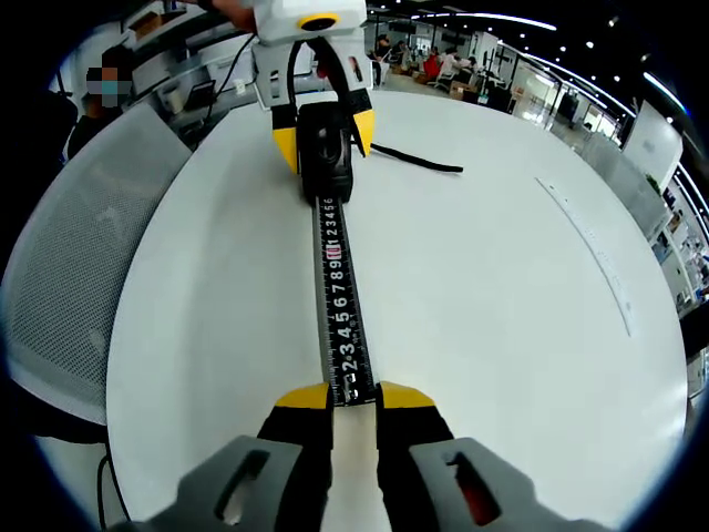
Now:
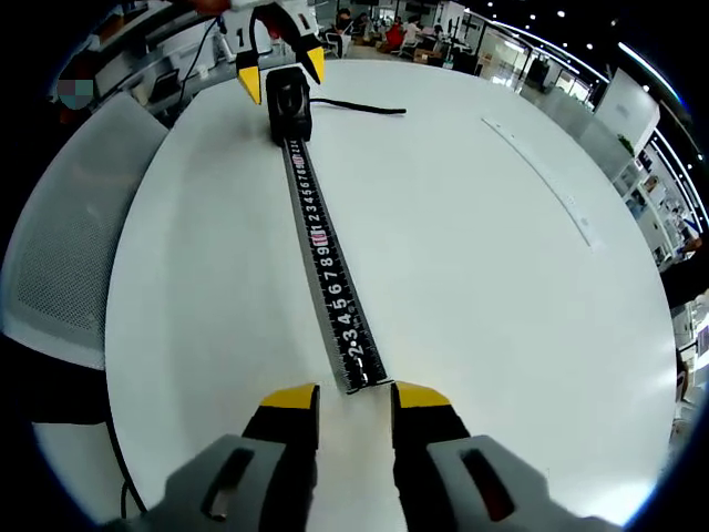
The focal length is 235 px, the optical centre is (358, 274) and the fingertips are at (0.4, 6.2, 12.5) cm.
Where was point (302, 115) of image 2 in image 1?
[342, 170]
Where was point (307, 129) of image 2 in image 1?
[347, 189]
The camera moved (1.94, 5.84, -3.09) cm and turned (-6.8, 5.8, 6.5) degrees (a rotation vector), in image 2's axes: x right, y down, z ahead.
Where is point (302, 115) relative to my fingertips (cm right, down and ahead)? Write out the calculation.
Same point in image 1: (342, 170)
Lens distortion: too large to triangulate
Estimated depth ≈ 20.4 cm
Right of the camera ≈ -5.9 cm
Down from the camera ≈ -16.9 cm
From the fingertips = (right, down, depth) - fingertips = (-5.9, -16.9, 20.4) - (0.4, 6.2, 12.5) = (-6.3, -23.1, 7.9) cm
If I closed now, would that point be between the fingertips? no
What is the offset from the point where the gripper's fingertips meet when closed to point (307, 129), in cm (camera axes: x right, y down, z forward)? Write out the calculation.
Same point in image 1: (347, 189)
Lens distortion: too large to triangulate
Estimated depth ≈ 21.7 cm
Right of the camera ≈ -5.6 cm
Down from the camera ≈ -15.9 cm
From the fingertips = (right, down, depth) - fingertips = (-5.6, -15.9, 21.7) - (0.4, 6.2, 12.5) = (-6.0, -22.1, 9.2) cm
If I closed now, would that point be between the fingertips? no
